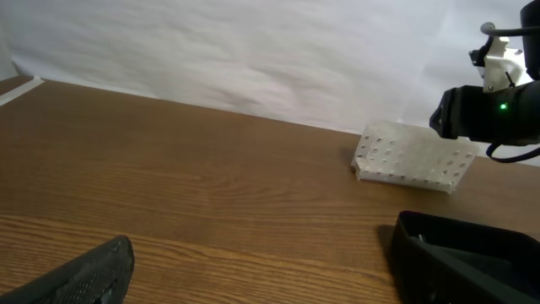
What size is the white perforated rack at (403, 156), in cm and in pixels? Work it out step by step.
Physical span ≈ 19.1 cm
Edges: (356, 148), (469, 165)
Span in pixels = sqrt((469 - 356)^2 + (165 - 148)^2) = 114 px
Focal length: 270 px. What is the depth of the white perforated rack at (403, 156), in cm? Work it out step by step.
Distance from the camera = focal length * physical span / span in pixels = 270 * 19.1 / 114 = 45.2 cm
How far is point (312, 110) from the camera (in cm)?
63.0
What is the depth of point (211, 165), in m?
0.442
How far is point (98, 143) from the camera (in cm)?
44.6
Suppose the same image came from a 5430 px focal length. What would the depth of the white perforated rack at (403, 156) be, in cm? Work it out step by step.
Distance from the camera = focal length * physical span / span in pixels = 5430 * 19.1 / 114 = 909.8 cm
